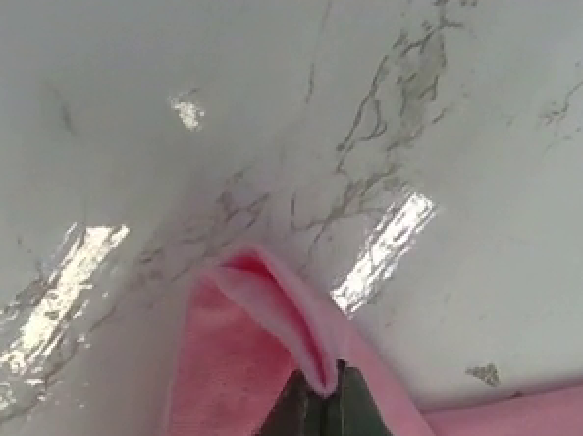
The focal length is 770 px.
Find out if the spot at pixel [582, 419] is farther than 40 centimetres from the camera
No.

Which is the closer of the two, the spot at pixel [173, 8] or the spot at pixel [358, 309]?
Going with the spot at pixel [173, 8].

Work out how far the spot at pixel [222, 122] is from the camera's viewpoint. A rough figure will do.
That's 16 centimetres.

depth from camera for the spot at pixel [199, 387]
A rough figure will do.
Roughly 18 centimetres.

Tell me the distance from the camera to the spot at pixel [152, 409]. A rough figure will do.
The depth is 19 centimetres.

